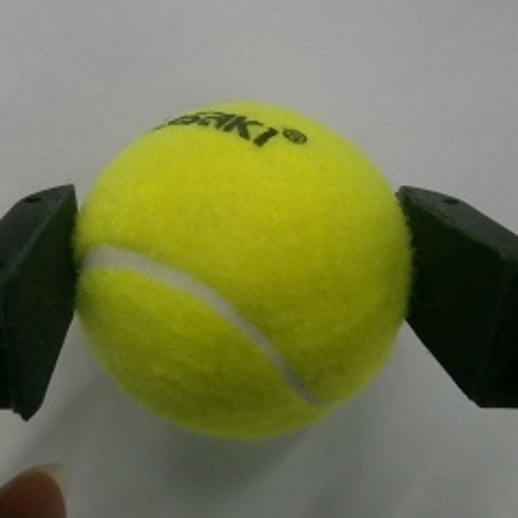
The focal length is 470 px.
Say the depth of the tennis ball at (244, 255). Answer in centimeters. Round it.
7
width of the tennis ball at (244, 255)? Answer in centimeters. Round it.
6
